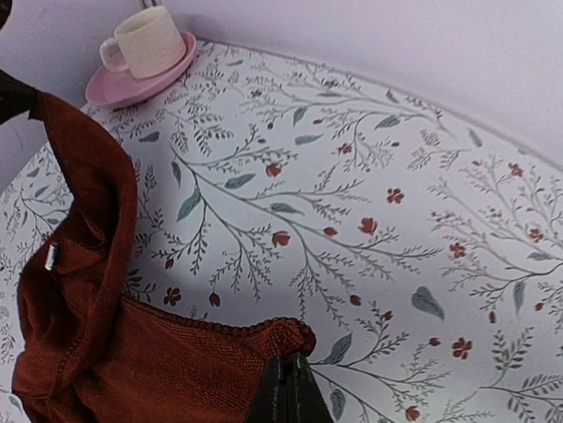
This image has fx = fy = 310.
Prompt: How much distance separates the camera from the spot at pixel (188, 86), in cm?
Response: Depth: 40.0 centimetres.

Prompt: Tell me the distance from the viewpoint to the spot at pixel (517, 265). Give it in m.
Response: Its depth is about 0.209 metres.

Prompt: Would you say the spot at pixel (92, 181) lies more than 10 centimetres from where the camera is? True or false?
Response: True

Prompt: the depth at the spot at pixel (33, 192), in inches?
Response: The depth is 13.7 inches.

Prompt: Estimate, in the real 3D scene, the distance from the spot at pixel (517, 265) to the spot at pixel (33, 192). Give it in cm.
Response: Estimated: 58.4 centimetres.

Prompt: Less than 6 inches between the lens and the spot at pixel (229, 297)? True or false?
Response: False

